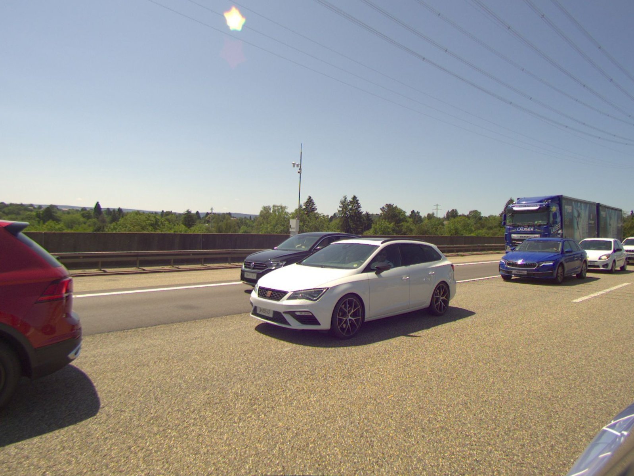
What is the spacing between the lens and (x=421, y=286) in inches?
276

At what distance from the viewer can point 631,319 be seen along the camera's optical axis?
24.3ft

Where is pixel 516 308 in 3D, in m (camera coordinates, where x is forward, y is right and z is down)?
(8.33, 4.10, 1.39)

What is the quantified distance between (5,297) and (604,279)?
1667 cm

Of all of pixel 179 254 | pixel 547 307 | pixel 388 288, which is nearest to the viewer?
pixel 388 288

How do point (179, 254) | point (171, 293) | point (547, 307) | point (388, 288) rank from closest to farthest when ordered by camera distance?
point (388, 288)
point (547, 307)
point (171, 293)
point (179, 254)

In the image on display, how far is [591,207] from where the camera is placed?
2798 cm

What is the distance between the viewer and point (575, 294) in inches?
409

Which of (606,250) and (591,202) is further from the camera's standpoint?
(591,202)

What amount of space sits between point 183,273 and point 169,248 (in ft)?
8.02

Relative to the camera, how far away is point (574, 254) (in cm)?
1361

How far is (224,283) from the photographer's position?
465 inches

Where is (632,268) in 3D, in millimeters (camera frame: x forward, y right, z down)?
(19294, 14842, 1377)

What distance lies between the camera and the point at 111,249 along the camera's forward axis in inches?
584

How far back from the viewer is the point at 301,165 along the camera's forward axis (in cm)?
2077

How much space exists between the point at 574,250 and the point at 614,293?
3.06 meters

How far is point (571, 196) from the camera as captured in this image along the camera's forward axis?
2484 centimetres

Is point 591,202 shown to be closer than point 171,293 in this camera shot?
No

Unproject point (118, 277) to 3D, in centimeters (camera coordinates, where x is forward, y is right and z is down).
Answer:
(1282, -661, 126)

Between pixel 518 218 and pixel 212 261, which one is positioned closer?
pixel 212 261

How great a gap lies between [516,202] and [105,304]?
2372 cm

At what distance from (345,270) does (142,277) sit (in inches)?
366

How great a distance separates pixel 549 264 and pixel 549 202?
40.3ft
